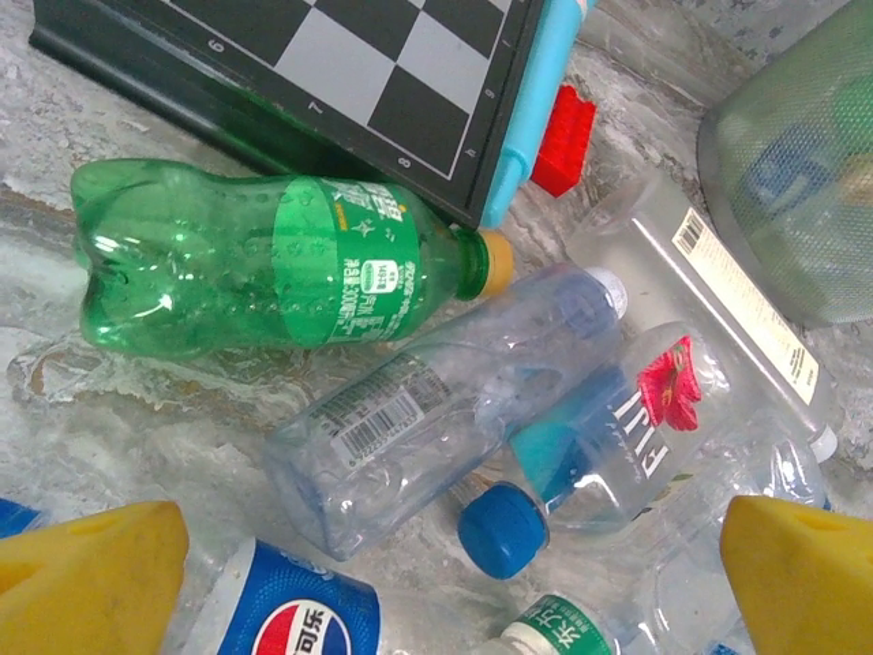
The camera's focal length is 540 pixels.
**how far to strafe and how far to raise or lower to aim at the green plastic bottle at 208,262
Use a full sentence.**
The lateral and vertical move bringing the gripper in line with the green plastic bottle is 0.068 m left and 0.024 m up.

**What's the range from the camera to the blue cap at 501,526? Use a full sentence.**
The distance between the camera and the blue cap at 501,526 comes out to 0.196 m.

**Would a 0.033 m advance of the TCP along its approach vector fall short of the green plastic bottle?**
Yes.

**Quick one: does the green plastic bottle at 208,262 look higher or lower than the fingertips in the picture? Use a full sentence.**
In the picture, the green plastic bottle at 208,262 appears higher than the fingertips.

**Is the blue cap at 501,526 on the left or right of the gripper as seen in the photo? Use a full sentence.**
The side of the gripper that the blue cap at 501,526 is on is the right.

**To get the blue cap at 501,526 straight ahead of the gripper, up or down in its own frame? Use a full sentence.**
In the gripper's frame, pointing straight at the blue cap at 501,526 requires the gripper to move down.

